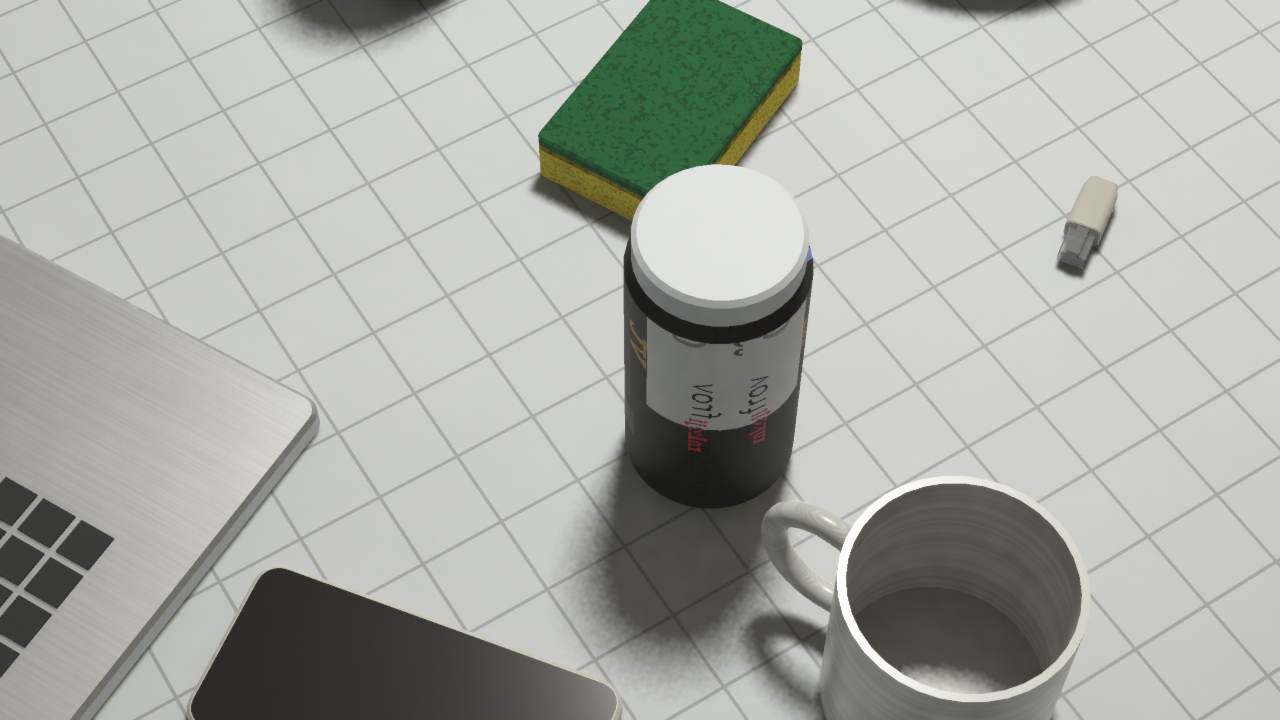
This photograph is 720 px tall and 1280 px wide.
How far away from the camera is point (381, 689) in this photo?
80.6 centimetres

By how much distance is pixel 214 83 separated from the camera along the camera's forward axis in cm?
97.8

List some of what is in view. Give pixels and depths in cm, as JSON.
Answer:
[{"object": "jar", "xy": [714, 334], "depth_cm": 75.1}, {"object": "plug", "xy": [1087, 220], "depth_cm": 92.0}]

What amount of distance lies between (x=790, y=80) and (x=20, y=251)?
344 millimetres

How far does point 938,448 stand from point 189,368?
0.31 metres

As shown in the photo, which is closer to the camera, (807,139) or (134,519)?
(134,519)

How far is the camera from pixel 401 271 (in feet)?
3.02

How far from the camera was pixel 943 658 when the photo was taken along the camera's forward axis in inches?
32.20

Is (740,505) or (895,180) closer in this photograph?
(740,505)

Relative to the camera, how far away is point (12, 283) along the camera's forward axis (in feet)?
2.96

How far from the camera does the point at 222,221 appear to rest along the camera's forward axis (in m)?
0.94

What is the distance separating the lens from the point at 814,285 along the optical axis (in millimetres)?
917

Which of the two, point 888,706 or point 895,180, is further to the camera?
point 895,180

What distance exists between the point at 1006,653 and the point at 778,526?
4.25 inches

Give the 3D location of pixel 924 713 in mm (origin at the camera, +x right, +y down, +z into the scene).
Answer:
(97, 121, 735)

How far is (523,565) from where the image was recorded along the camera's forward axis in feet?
2.77

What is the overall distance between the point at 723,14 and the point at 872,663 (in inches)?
13.79

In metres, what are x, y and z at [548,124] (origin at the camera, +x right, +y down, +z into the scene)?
(-0.040, -0.102, 0.929)
